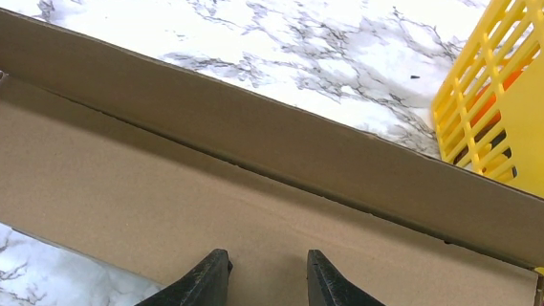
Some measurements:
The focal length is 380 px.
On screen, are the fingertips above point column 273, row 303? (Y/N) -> Y.
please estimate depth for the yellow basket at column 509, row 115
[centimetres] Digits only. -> 26.2
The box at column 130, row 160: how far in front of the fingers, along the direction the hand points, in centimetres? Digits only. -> 3.8
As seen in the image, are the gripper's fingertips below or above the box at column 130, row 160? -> Below.
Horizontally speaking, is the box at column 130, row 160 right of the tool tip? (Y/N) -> N.
